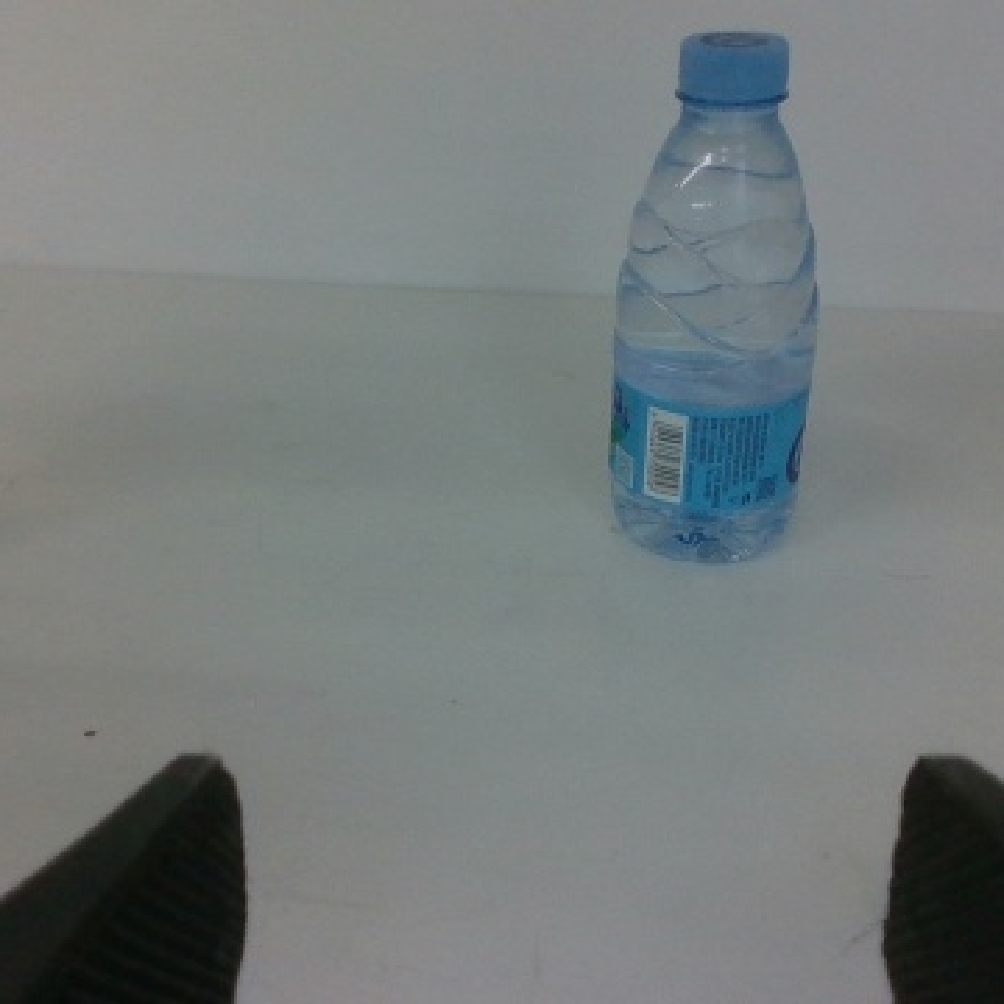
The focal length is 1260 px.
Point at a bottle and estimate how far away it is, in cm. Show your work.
Pixel: (715, 333)
Edges: (616, 293), (814, 301)
Span in pixels = √((814 − 616)² + (301 − 293)²) = 198 px
Physical span ≈ 6.0 cm
Distance from the camera = focal length × physical span ÷ span in pixels = 1260 × 6.0 ÷ 198 = 38.2 cm
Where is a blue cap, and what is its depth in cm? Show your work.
Pixel: (734, 59)
Edges: (681, 68), (787, 68)
Span in pixels = 787 − 681 = 106 px
Physical span ≈ 2.9 cm
Distance from the camera = focal length × physical span ÷ span in pixels = 1260 × 2.9 ÷ 106 = 34.5 cm
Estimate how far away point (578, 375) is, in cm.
56.4
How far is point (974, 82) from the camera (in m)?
0.57
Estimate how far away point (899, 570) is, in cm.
42.3
